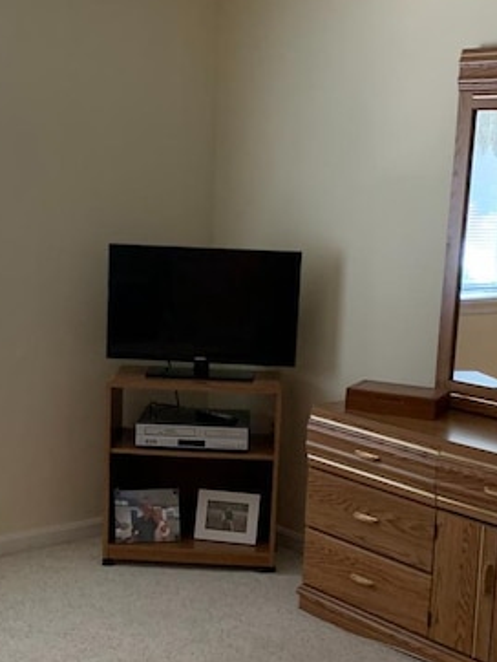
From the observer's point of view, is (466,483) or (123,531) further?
(123,531)

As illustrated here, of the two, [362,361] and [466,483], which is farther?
[362,361]

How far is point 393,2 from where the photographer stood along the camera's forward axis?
14.0 feet

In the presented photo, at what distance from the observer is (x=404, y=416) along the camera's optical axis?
12.9 ft

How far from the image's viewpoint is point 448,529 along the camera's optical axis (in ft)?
11.7

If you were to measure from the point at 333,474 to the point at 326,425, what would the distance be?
0.17 meters

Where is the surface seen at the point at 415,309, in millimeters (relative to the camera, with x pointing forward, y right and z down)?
(4282, 614, -72)

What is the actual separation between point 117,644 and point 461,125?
6.89ft

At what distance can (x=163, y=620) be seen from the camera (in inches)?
154

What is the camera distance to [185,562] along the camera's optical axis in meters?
4.44

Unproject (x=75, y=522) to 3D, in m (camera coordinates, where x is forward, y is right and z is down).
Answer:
(4.75, -0.73, 0.81)

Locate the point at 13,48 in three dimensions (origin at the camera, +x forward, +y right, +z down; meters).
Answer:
(4.34, -0.88, -1.05)

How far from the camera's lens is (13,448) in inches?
178

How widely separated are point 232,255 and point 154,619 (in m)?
1.44

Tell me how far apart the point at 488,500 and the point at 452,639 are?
0.48m

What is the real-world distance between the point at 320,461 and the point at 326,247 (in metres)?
0.98

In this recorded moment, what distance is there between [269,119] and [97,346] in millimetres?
1168

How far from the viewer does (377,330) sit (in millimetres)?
4421

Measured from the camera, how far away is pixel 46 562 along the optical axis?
4434mm

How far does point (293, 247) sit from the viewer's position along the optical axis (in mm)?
4712

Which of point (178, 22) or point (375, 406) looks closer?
point (375, 406)
